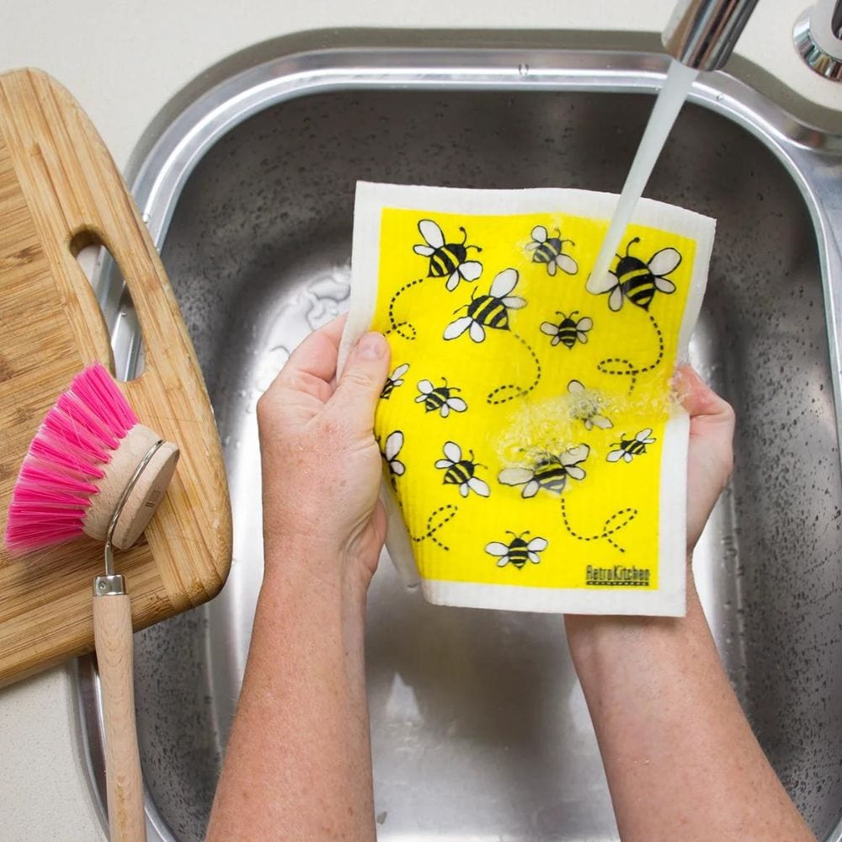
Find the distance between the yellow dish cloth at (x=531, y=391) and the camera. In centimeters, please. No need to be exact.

56

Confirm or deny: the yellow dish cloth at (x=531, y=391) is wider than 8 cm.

yep

